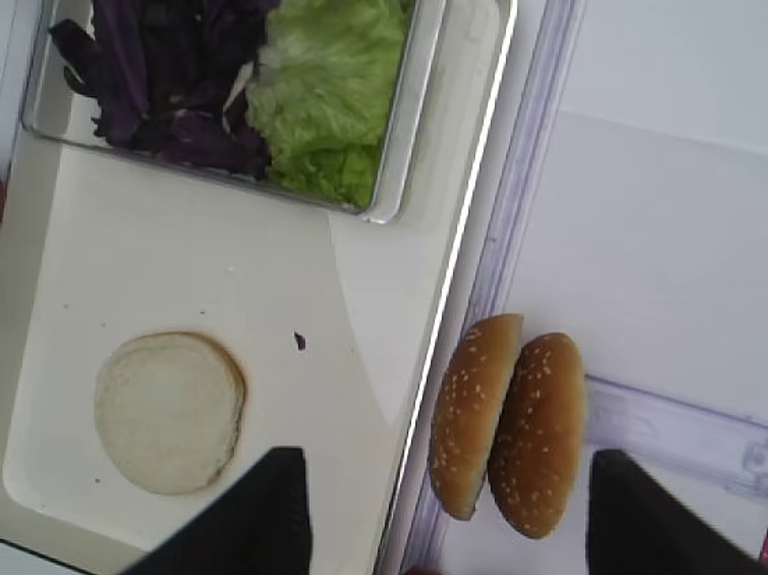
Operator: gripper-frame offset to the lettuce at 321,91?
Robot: Left: 6.1 centimeters, then up: 5.2 centimeters, then forward: 25.0 centimeters.
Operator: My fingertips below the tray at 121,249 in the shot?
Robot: Yes.
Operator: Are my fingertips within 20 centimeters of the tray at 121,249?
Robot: No.
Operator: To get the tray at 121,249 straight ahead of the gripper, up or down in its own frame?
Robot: Down.
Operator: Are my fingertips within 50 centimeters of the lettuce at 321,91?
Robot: Yes.
